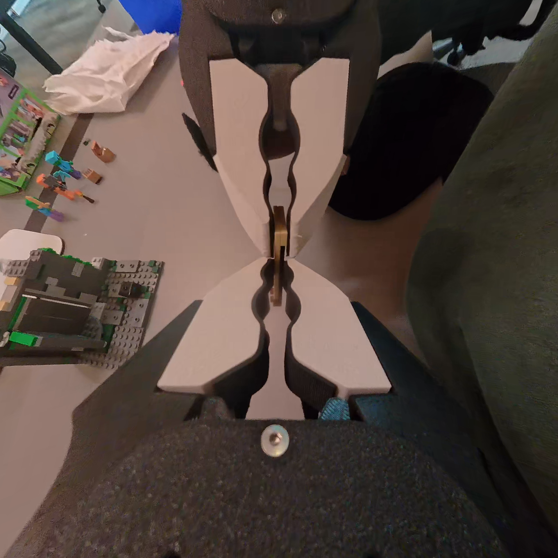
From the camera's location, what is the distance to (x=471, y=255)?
139 millimetres

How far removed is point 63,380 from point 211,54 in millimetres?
352

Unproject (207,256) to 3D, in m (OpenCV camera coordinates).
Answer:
(-0.083, -0.026, 0.271)

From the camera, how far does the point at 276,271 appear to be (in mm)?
131

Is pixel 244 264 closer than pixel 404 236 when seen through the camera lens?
No

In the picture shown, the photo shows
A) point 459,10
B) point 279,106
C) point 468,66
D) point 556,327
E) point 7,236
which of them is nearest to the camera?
point 556,327

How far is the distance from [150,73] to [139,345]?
1.645 ft

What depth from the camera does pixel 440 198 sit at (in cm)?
15.6

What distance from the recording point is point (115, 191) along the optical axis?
35.6cm

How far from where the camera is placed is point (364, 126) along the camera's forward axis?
0.795ft

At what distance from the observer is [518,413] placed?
10.4cm

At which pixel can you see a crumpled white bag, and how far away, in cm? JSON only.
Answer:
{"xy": [105, 69], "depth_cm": 40.8}

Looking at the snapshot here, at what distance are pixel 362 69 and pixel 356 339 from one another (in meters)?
0.12

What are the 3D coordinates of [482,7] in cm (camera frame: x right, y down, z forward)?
(17.8, -23.8, 20.5)

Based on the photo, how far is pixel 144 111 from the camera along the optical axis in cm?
40.5

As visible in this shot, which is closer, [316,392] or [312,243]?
[316,392]

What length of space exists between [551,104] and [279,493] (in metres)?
0.18

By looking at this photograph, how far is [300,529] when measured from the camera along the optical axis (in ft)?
0.12

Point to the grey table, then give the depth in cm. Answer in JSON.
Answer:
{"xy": [187, 211], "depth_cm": 30.3}
